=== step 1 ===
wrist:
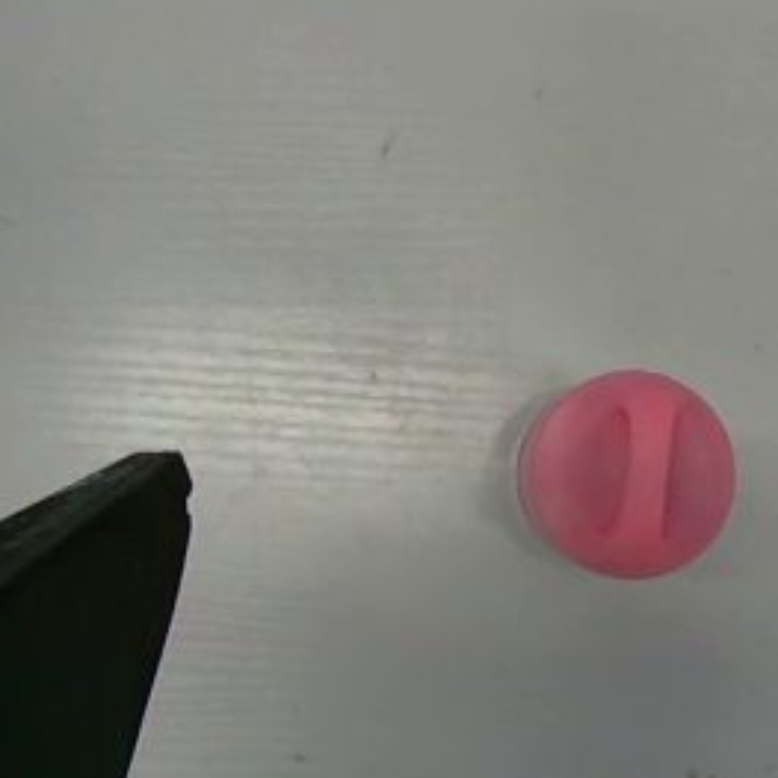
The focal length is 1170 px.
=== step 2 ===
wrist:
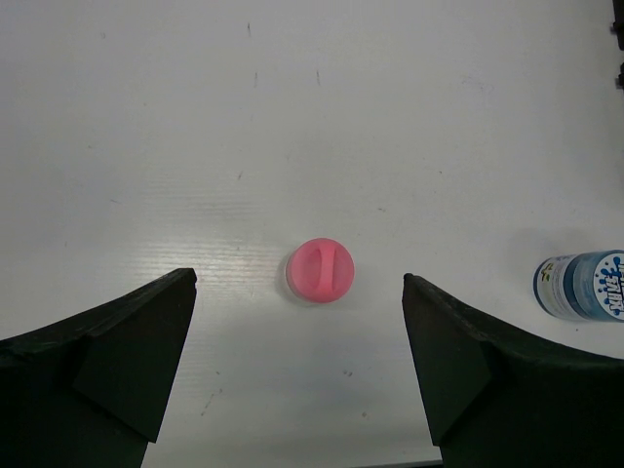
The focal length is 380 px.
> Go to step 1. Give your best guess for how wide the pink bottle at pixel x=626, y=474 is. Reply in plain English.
The span of the pink bottle at pixel x=626, y=474 from edge to edge is 43 millimetres.
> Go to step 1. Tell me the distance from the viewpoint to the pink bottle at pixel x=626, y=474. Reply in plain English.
The pink bottle at pixel x=626, y=474 is at a depth of 219 millimetres.
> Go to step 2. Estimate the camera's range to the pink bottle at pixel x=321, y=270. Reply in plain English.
From where the picture was taken, the pink bottle at pixel x=321, y=270 is about 232 millimetres away.
